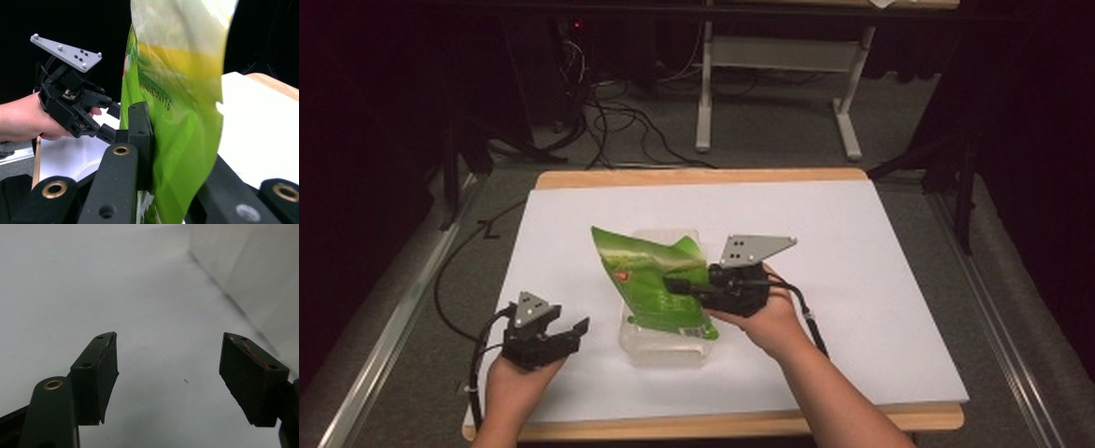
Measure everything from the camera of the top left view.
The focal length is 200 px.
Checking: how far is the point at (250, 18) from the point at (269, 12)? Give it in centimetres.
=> approx. 9.2 centimeters
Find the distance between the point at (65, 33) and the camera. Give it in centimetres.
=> approx. 84.6 centimeters
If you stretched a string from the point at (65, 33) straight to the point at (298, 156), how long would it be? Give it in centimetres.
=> approx. 88.1 centimeters
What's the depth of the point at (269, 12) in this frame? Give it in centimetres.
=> approx. 119.4 centimeters
